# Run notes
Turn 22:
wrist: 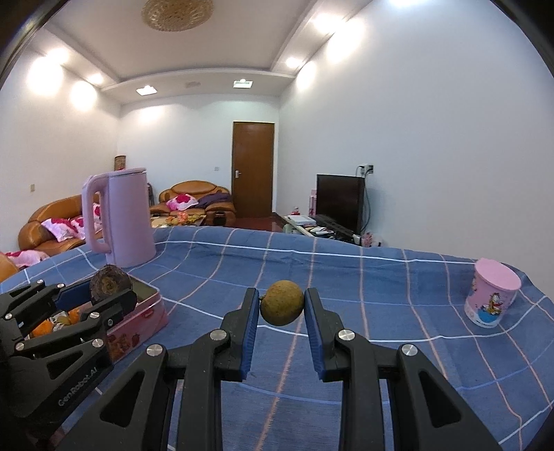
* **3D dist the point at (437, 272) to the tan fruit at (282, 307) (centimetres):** 35.2
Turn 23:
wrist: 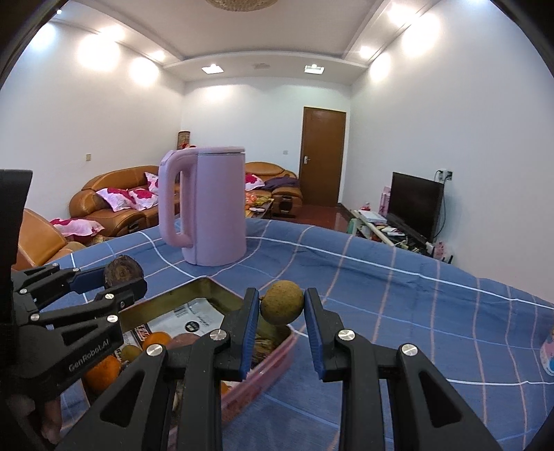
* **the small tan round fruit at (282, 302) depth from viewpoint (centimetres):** 11.0
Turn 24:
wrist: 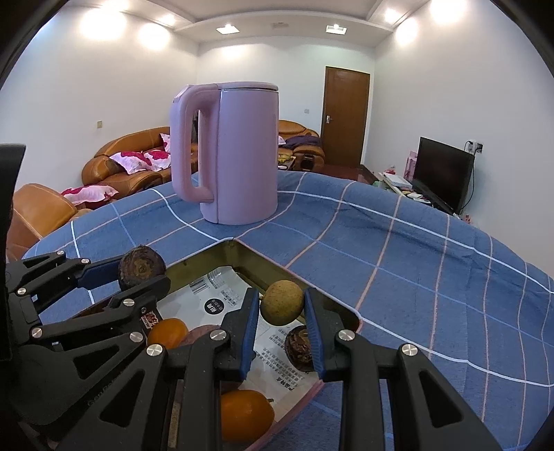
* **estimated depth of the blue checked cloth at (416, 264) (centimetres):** 24.3
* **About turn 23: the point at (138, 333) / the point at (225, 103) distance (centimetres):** 461.8
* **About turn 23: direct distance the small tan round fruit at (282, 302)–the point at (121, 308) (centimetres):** 11.8
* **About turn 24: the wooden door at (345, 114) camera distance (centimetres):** 345.7
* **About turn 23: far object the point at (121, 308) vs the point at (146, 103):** point at (146, 103)
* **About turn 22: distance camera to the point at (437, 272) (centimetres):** 30.9
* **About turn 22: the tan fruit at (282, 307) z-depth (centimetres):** 10.9
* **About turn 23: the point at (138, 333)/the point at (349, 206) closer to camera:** point at (138, 333)
